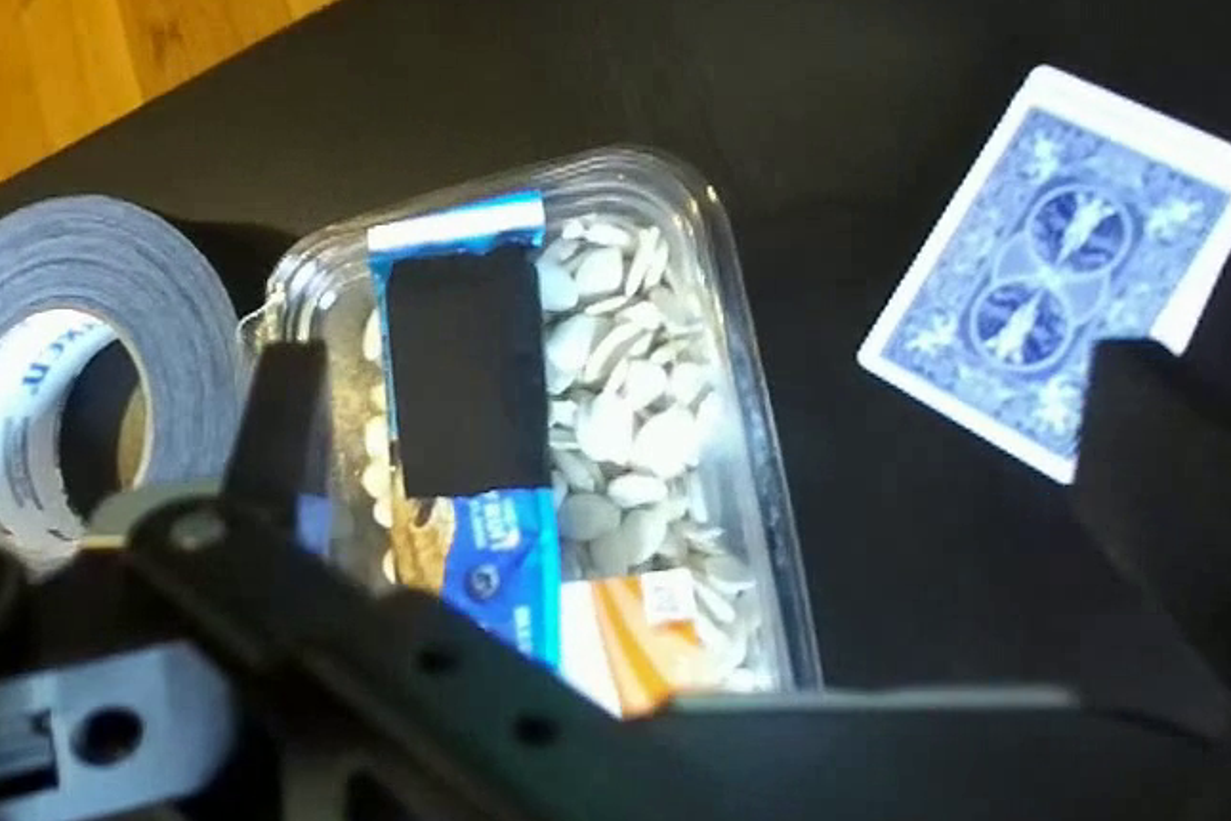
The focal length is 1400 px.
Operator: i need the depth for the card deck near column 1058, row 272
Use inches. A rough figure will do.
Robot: Somewhere near 15 inches.
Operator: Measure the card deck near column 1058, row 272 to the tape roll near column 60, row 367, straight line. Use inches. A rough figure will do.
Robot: I'd say 13 inches.
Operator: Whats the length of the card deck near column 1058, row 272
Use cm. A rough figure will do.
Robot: Maybe 10 centimetres.
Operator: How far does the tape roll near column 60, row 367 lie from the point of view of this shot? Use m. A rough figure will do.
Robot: Depth: 0.52 metres.
